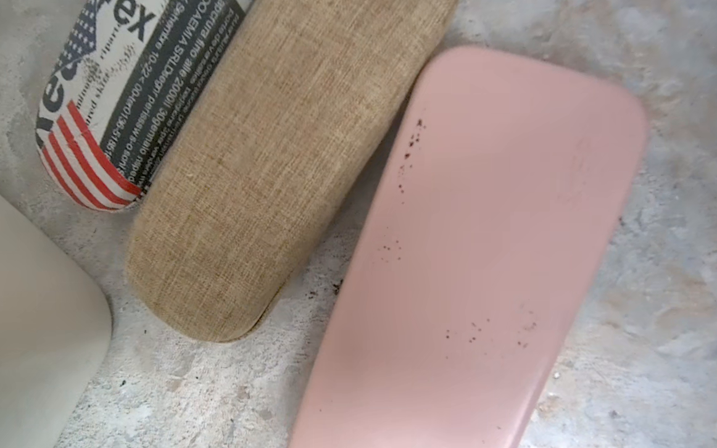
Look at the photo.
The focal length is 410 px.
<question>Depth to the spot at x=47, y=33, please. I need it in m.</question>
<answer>0.174 meters</answer>
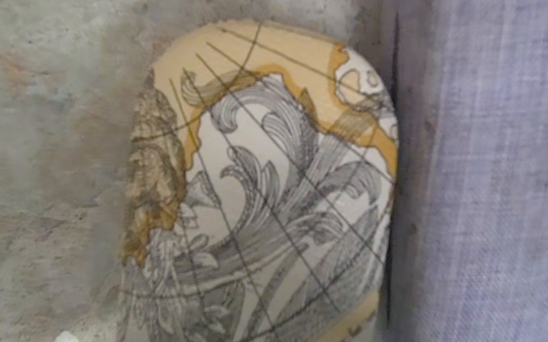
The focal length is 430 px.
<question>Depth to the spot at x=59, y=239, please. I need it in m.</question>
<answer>0.117 meters</answer>
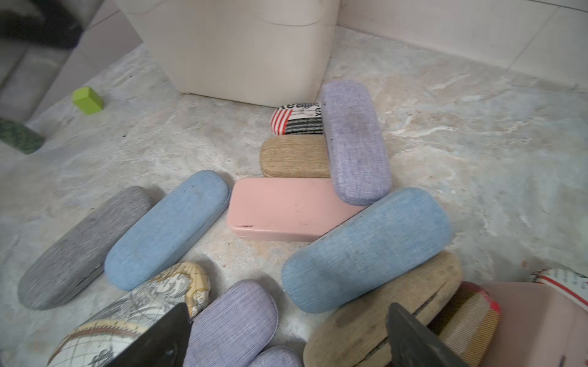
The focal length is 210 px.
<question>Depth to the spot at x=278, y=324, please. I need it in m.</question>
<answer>0.219 meters</answer>
